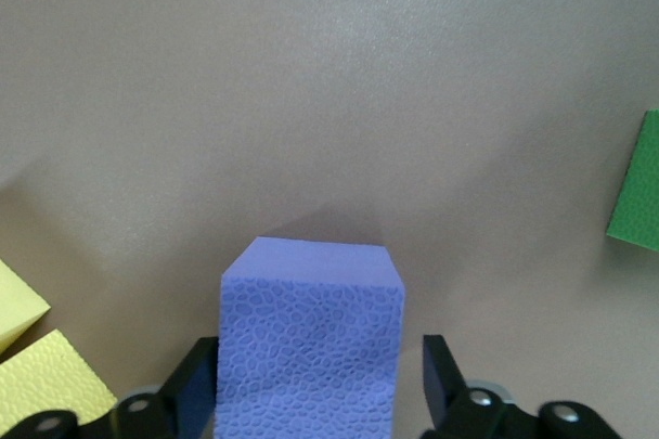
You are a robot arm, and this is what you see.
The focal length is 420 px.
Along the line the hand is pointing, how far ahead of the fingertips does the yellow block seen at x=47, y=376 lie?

about 1.6 centimetres

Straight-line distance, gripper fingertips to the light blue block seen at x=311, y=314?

about 3.3 centimetres

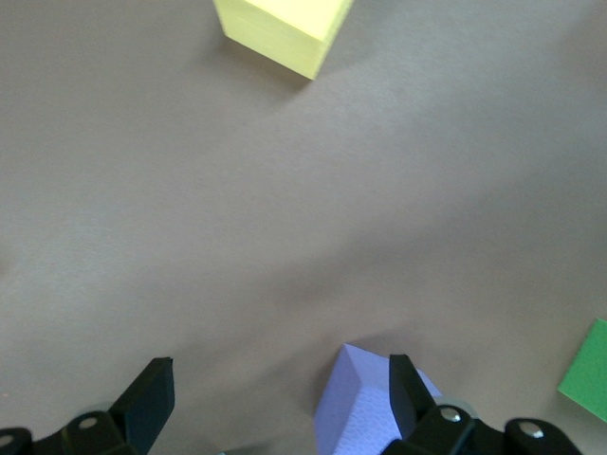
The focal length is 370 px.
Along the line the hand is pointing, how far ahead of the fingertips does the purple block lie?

about 3.3 centimetres

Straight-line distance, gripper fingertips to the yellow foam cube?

about 16.1 centimetres

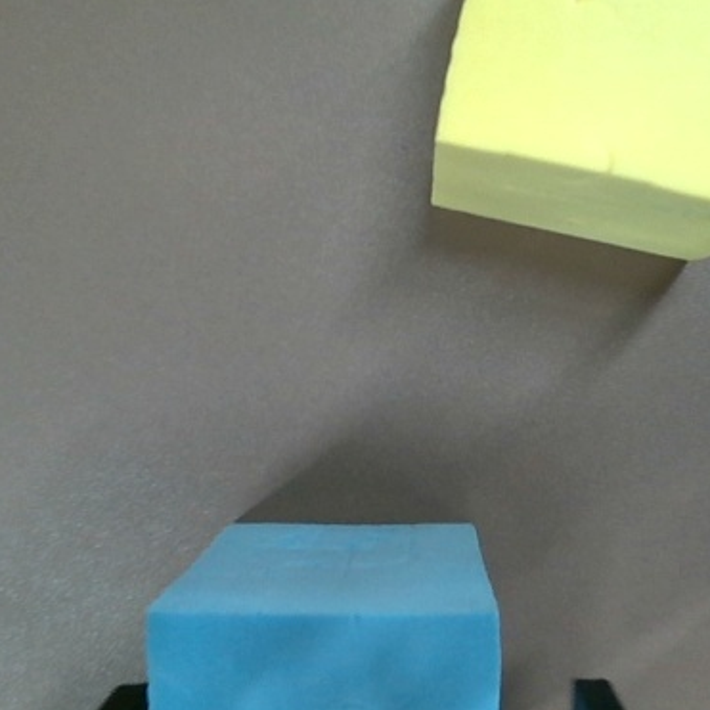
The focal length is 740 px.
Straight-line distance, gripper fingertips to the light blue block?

about 5.2 centimetres

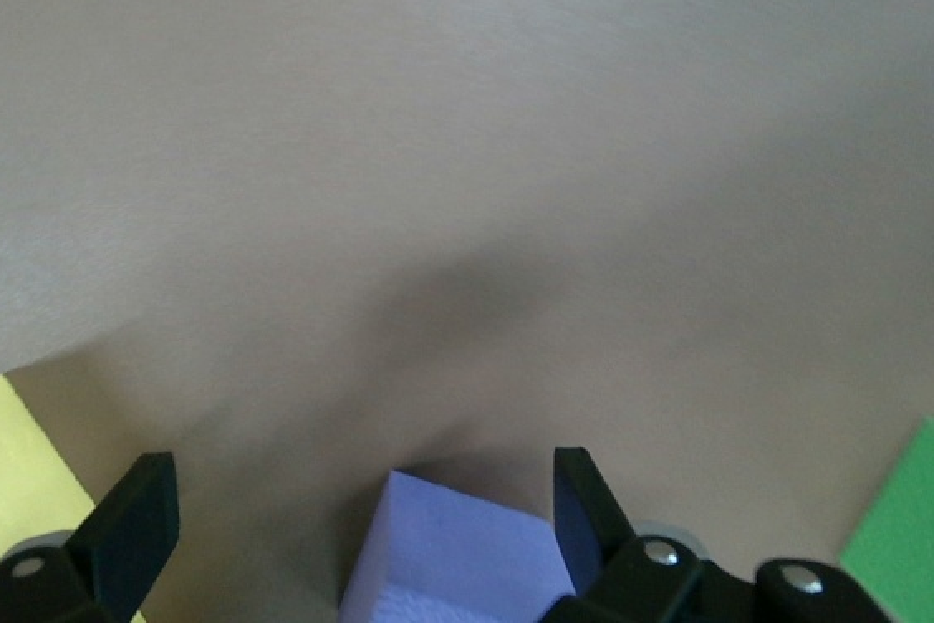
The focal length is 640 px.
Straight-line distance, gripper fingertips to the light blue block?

about 4.9 centimetres

